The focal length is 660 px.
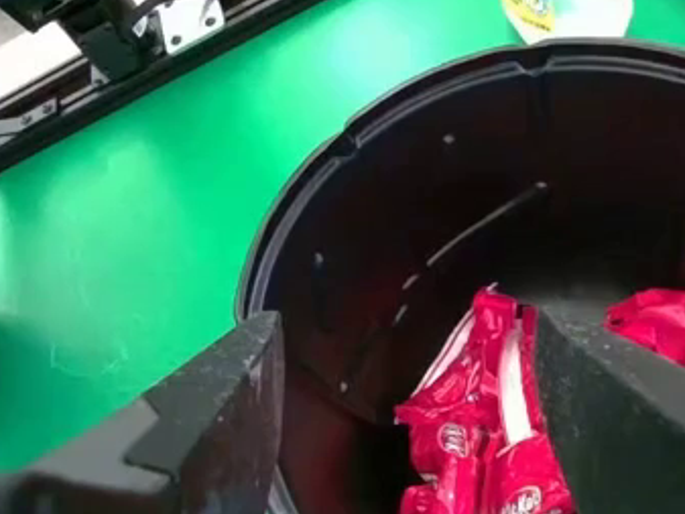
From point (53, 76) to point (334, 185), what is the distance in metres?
0.41

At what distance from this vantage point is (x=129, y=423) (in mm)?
68

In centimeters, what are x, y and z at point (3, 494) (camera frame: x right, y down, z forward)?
(-1.8, 1.3, 3.6)

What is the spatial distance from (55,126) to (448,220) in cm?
37.8

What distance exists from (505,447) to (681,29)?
0.26m

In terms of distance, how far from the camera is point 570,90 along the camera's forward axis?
0.22 metres

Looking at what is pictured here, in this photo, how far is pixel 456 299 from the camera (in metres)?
0.29

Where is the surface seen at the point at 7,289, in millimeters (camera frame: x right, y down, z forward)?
(-235, 23, 461)

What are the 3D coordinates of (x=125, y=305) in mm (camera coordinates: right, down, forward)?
(-135, 30, 412)

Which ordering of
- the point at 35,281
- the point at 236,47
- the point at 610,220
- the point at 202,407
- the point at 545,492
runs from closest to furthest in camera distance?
1. the point at 202,407
2. the point at 545,492
3. the point at 610,220
4. the point at 35,281
5. the point at 236,47

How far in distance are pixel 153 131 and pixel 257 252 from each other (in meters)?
0.31

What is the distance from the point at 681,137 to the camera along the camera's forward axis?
0.694 ft

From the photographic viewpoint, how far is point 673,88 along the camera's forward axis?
20.1 cm

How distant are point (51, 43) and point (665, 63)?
56.0 centimetres

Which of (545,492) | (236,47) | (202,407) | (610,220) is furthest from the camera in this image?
(236,47)

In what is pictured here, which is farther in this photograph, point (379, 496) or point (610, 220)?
point (610, 220)

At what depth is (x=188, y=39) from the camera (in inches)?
19.27

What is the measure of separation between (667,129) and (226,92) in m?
0.34

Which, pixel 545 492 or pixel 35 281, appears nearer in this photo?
pixel 545 492

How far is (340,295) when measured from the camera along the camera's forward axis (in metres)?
0.25

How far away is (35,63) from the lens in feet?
1.91

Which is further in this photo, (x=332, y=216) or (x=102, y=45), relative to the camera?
(x=102, y=45)

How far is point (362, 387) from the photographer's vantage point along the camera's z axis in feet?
0.84
